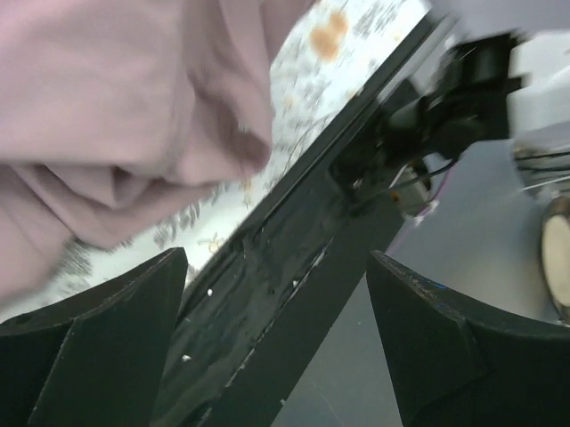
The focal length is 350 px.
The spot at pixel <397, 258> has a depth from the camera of 40.1 cm.
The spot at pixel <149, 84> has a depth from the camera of 16.1 cm.
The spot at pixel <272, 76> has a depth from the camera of 33.8 cm.
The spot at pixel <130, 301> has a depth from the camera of 9.5 cm.
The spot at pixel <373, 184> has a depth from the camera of 38.8 cm.
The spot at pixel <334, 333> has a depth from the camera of 33.9 cm.
